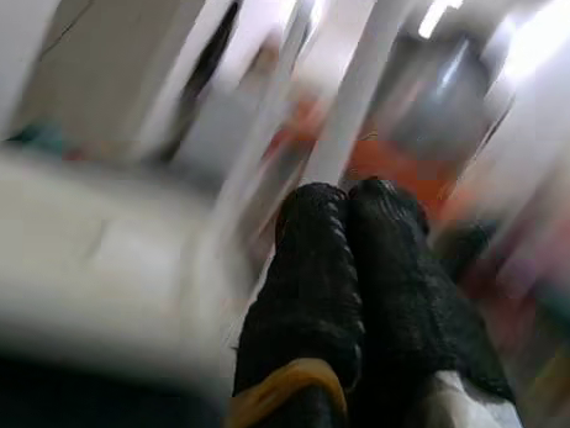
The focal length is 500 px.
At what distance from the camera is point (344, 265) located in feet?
0.23

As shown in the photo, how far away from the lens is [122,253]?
89.9cm

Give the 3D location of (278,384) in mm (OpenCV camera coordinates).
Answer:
(-1, 24, 73)

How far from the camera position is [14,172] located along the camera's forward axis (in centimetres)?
96.0

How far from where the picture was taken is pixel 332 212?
0.08 m

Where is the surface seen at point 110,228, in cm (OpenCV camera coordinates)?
(-33.1, 2.7, 95.1)

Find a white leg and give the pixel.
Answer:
[367,75]

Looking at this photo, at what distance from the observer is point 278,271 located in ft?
0.24

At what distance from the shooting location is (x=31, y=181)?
959 mm

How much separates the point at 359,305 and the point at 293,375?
0.01 metres

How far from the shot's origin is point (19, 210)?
85.2 cm

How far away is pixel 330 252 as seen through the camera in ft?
0.23
